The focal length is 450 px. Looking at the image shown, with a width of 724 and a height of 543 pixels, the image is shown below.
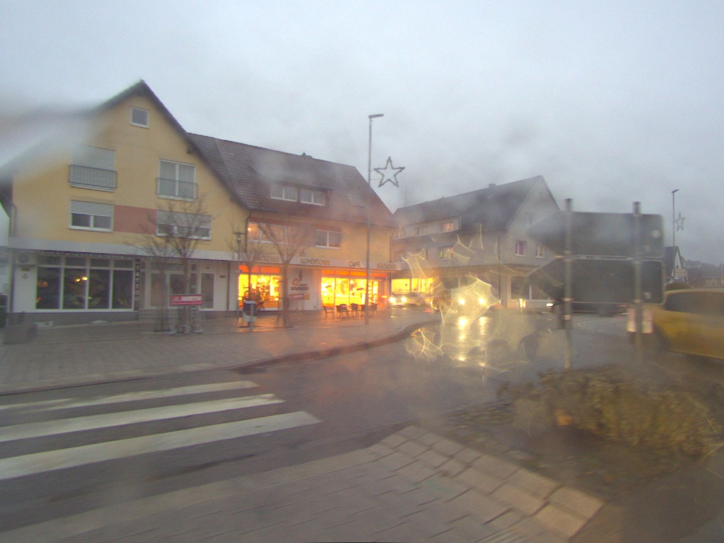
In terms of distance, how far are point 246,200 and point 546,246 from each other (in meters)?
24.9

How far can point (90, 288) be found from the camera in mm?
23496

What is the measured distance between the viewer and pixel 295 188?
30.7 meters

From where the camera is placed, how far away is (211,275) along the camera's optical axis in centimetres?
2673

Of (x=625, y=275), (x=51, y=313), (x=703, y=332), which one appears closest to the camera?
(x=625, y=275)

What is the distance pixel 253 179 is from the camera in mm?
30058

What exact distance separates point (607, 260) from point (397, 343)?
685cm

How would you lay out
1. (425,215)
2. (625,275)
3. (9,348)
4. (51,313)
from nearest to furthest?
(625,275), (9,348), (51,313), (425,215)

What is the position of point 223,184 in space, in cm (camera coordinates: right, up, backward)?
(-844, 506, -2714)

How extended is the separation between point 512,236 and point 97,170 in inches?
1322

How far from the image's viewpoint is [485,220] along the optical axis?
142 ft

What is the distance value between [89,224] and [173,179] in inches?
198

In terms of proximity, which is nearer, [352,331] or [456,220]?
[352,331]

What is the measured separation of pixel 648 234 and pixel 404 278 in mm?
47795

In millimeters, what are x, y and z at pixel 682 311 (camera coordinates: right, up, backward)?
(6220, -755, -8678)

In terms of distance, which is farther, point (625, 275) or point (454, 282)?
point (454, 282)

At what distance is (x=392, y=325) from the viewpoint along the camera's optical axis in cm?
1498

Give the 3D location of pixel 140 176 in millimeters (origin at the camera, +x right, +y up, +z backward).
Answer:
(-12239, 5056, -24578)

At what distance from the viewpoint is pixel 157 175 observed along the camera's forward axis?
82.7 feet

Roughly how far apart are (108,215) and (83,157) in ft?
9.84

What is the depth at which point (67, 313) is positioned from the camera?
73.7ft

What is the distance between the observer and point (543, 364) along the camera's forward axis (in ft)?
27.4

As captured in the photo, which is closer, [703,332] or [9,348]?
[703,332]
